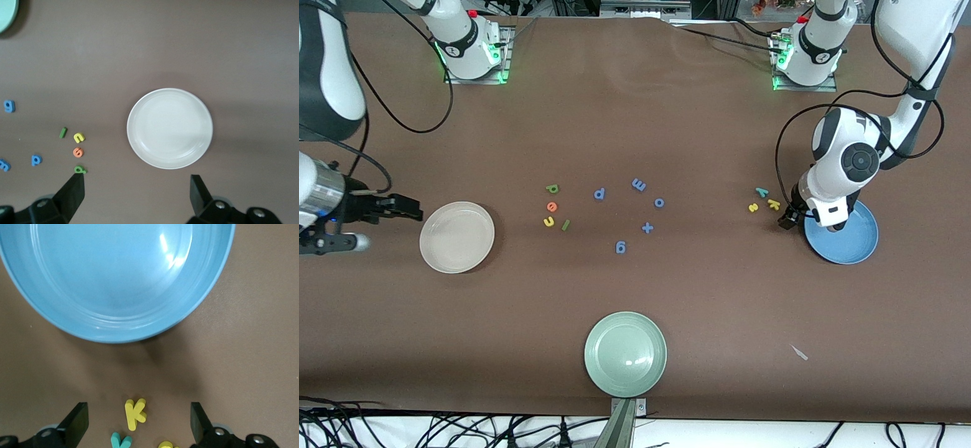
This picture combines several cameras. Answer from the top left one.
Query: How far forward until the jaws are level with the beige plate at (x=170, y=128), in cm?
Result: Ignoring sideways offset, the beige plate at (x=170, y=128) is ahead of the fingertips along the gripper's pointing direction by 27.6 cm.
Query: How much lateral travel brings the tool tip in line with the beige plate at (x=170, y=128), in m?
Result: In the left-right direction, the beige plate at (x=170, y=128) is displaced from the claw by 0.062 m right.
